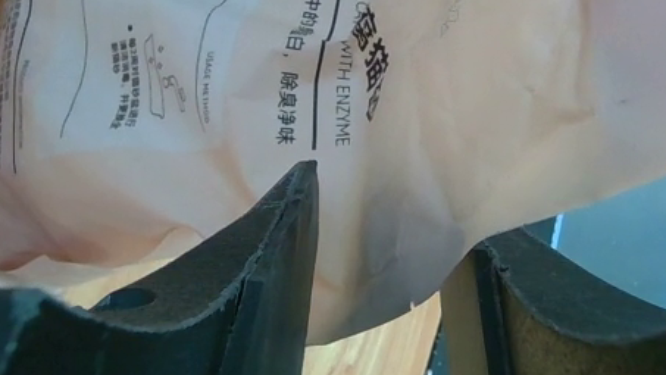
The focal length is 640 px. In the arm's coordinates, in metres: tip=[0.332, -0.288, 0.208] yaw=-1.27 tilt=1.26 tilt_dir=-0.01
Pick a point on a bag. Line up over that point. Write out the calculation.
Bag: pixel (285, 6)
Where the gripper would land: (375, 174)
Gap right in the image ≈ -0.003 m
Gap up in the image ≈ 0.051 m
Image right, in the arm's axes = (cos(yaw), sin(yaw)) = (cos(-1.27), sin(-1.27)) = (0.296, -0.955)
Image up, in the arm's axes = (-sin(yaw), cos(yaw)) = (0.955, 0.296)
Move = gap right × image right + gap up × image up = -0.003 × (0.296, -0.955) + 0.051 × (0.955, 0.296) = (0.048, 0.018) m
Target = tip + move = (0.332, -0.288) + (0.048, 0.018) = (0.380, -0.270) m
Distance to move = √(0.048² + 0.018²) = 0.051 m
Already lined up (within 0.02 m)? 0.051 ≥ 0.02, so no
